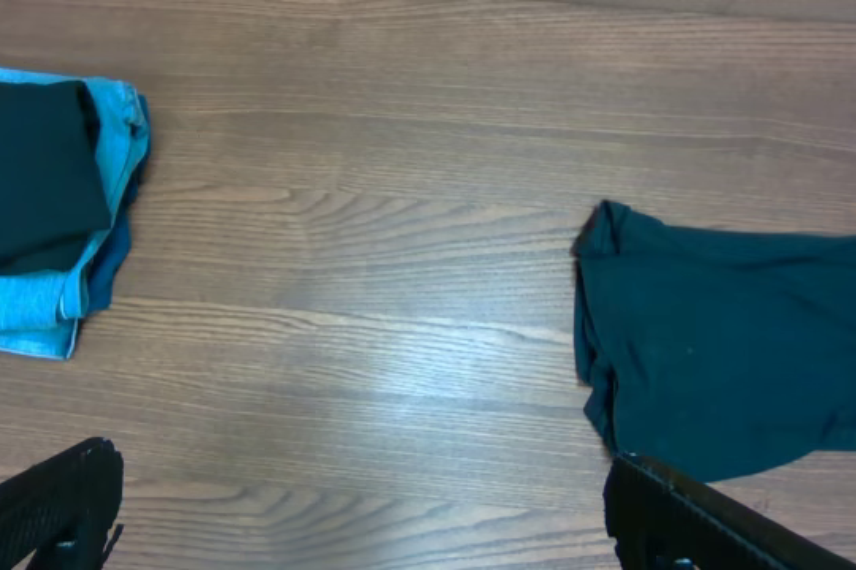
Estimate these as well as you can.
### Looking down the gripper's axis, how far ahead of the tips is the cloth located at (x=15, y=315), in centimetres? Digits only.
29.7

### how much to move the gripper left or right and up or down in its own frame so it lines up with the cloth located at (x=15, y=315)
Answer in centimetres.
29.2 to the left / 13.6 down

